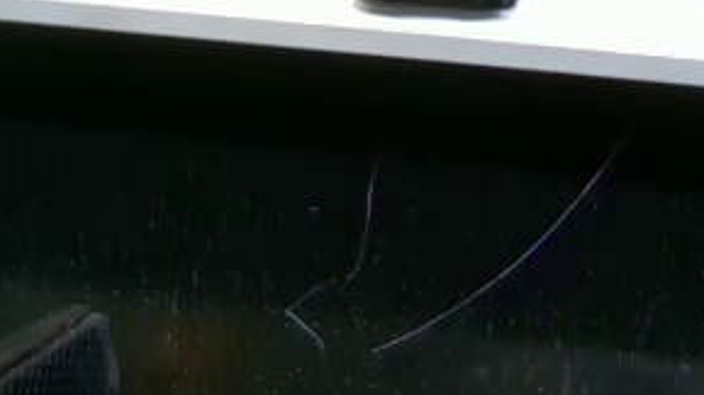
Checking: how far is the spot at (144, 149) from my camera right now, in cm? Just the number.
40.0
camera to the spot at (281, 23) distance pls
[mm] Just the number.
305
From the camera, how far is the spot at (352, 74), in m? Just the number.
0.446
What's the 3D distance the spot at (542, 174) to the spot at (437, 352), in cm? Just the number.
12.0
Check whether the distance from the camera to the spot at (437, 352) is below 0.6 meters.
yes
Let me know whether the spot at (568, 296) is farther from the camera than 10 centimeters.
yes
